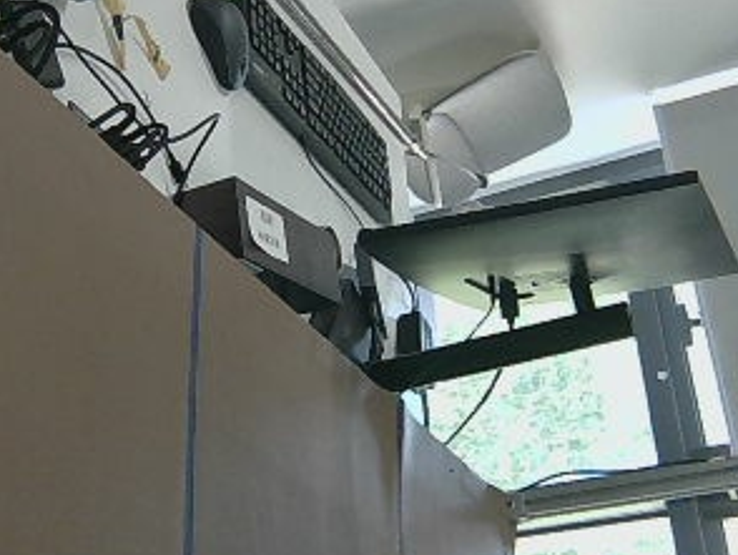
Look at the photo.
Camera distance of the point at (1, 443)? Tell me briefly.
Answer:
About 0.619 meters from the camera.
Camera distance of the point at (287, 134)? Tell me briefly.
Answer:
About 1.399 meters from the camera.
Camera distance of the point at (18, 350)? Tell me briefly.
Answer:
About 0.651 meters from the camera.
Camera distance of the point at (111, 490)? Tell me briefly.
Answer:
About 0.706 meters from the camera.
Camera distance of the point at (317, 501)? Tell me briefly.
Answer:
About 0.986 meters from the camera.
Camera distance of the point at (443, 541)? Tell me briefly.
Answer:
About 1.267 meters from the camera.
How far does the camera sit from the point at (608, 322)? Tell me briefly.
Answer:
About 1.300 meters.
